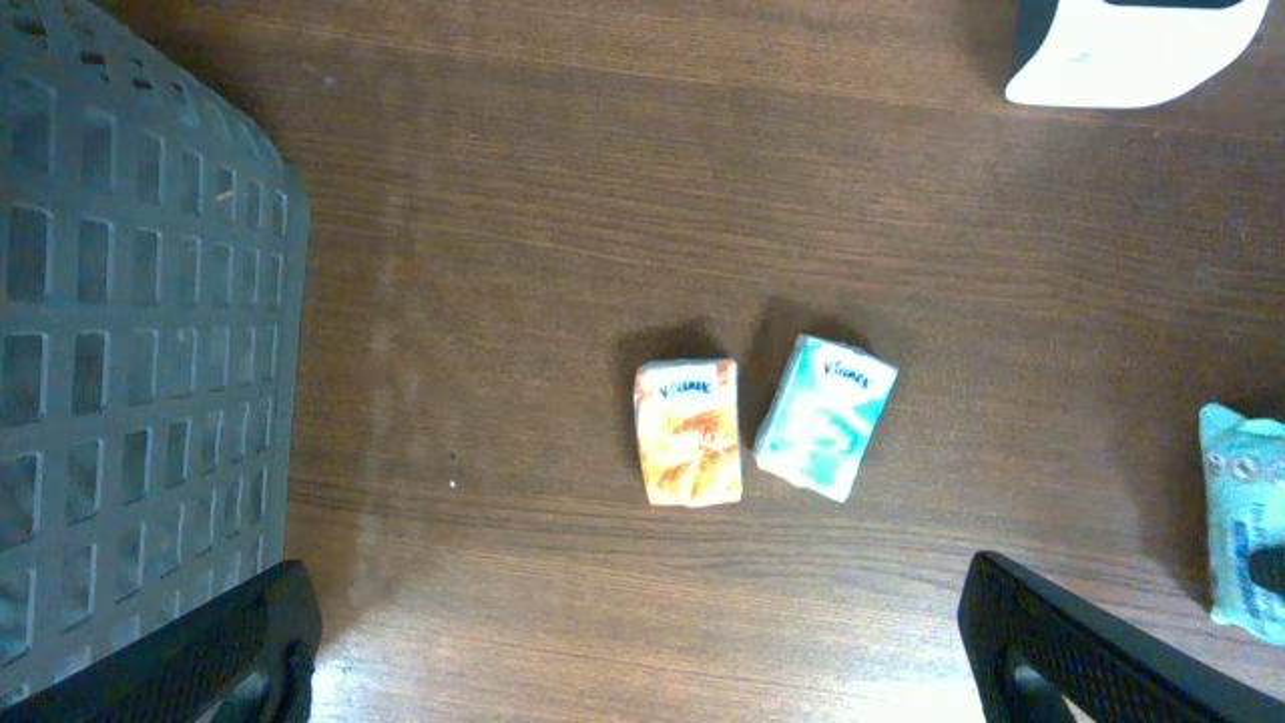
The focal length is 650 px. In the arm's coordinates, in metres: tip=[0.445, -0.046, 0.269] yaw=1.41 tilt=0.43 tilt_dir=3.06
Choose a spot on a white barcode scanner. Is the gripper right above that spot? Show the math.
White barcode scanner: at (1117, 53)
Spot straight below the gripper: (660, 415)
Error right in the picture ≈ 0.214 m
Error up in the picture ≈ 0.177 m
Picture right, in the arm's axes = (cos(yaw), sin(yaw)) = (cos(1.41), sin(1.41)) = (0.160, 0.987)
Picture up, in the arm's axes = (-sin(yaw), cos(yaw)) = (-0.987, 0.160)
Move = error right × picture right + error up × picture up = 0.214 × (0.160, 0.987) + 0.177 × (-0.987, 0.160) = (-0.140, 0.240) m
New position = tip + move = (0.445, -0.046) + (-0.140, 0.240) = (0.305, 0.194) m
Length of the move = √((-0.140)² + 0.240²) = 0.278 m
Lined up (within 0.02 m)? 0.278 ≥ 0.02, so no
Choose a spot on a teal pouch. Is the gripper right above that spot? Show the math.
Teal pouch: at (1241, 442)
Spot straight below the gripper: (660, 415)
Error right in the picture ≈ 0.309 m
Error up in the picture ≈ -0.012 m
Picture right, in the arm's axes = (cos(yaw), sin(yaw)) = (cos(1.41), sin(1.41)) = (0.160, 0.987)
Picture up, in the arm's axes = (-sin(yaw), cos(yaw)) = (-0.987, 0.160)
Move = error right × picture right + error up × picture up = 0.309 × (0.160, 0.987) + (-0.012) × (-0.987, 0.160) = (0.061, 0.303) m
New position = tip + move = (0.445, -0.046) + (0.061, 0.303) = (0.506, 0.257) m
Length of the move = √(0.061² + 0.303²) = 0.309 m
Lined up (within 0.02 m)? 0.309 ≥ 0.02, so no
